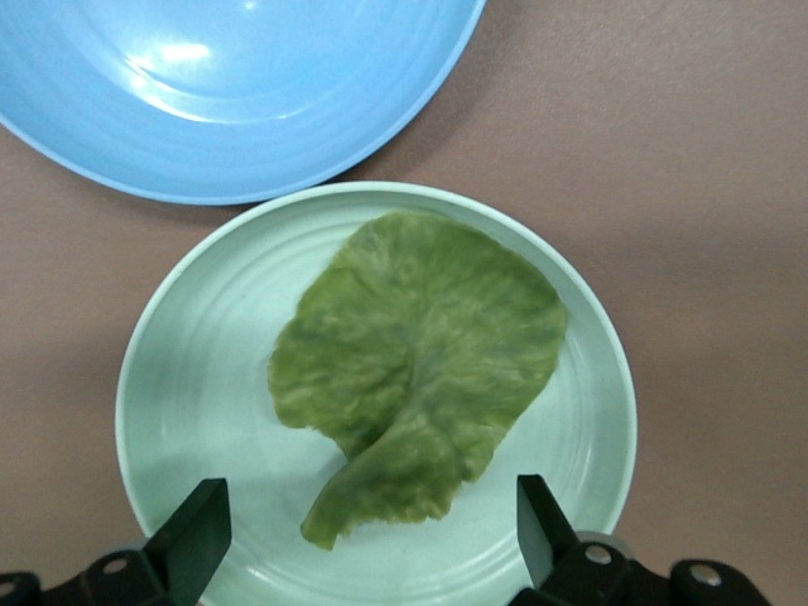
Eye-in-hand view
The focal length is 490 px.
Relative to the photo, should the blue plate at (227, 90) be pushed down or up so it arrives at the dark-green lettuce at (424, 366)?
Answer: down
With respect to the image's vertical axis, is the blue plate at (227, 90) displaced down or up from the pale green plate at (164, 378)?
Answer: up
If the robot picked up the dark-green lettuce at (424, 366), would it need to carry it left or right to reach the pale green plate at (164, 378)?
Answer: left
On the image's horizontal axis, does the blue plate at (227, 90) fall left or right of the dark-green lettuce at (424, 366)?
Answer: left
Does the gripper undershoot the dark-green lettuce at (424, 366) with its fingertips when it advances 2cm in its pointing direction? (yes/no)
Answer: yes
